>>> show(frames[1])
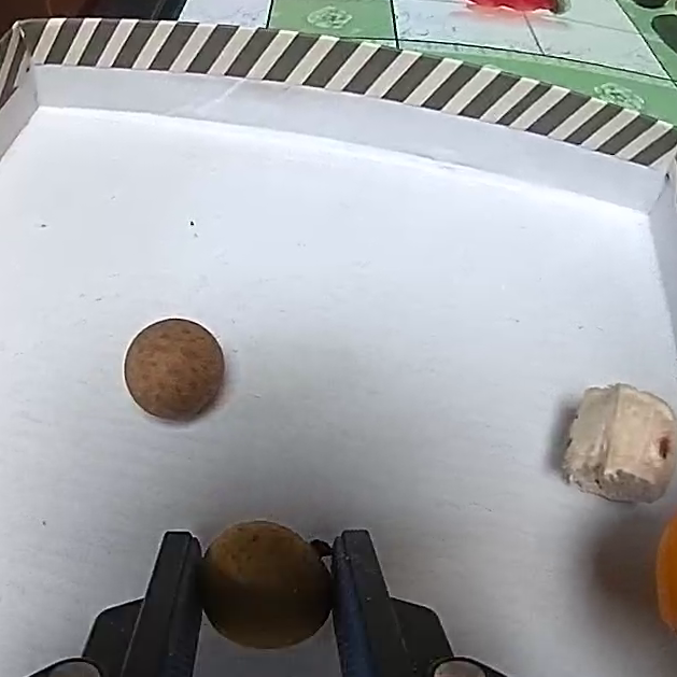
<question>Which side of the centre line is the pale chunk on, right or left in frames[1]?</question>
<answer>right</answer>
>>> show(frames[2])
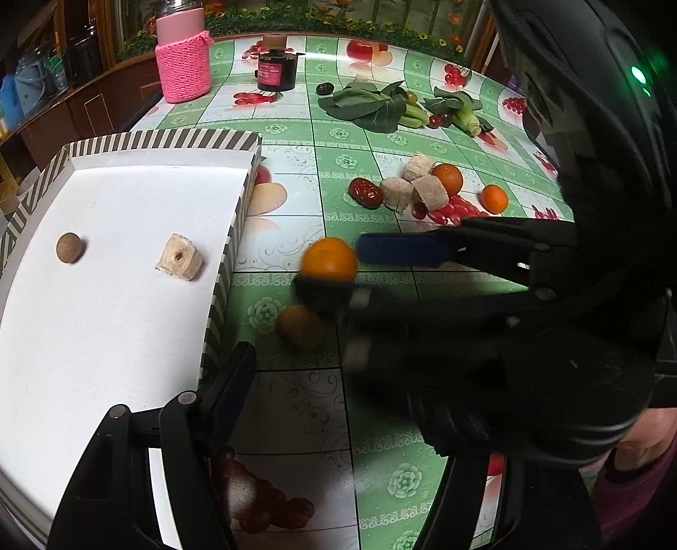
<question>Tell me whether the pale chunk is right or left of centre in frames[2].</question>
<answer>left</answer>
